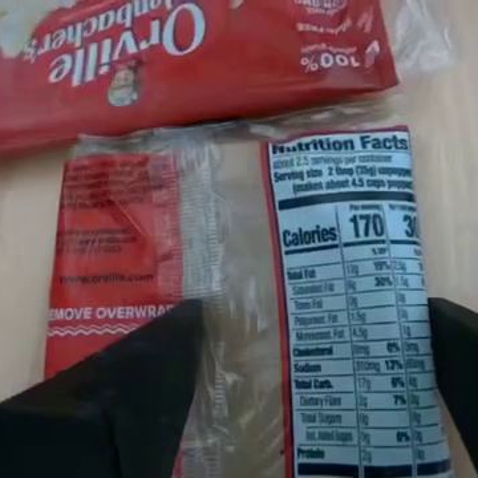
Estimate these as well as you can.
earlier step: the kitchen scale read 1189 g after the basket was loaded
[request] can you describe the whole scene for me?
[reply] two packets of orville redenbacher's popcorn are lying on a light-coloured surface. the one at the top is mostly red with its brand name upside down, and the one below is in clear wrap with a red panel and a nutrition facts label. two black gripper fingers reach in from the lower left and right.
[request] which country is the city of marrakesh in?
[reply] morocco
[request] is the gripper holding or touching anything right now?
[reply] its black fingers are on either side of the clear-wrapped packet with the nutrition label, though it's hard to tell if they're actually gripping it.
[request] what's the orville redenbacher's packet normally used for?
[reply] making popcorn to snack on
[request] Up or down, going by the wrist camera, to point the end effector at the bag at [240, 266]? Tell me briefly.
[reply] Up.
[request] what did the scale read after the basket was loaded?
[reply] 1189 g
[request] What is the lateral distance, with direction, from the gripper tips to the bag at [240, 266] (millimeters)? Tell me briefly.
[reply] It comes to 18 mm to the left.
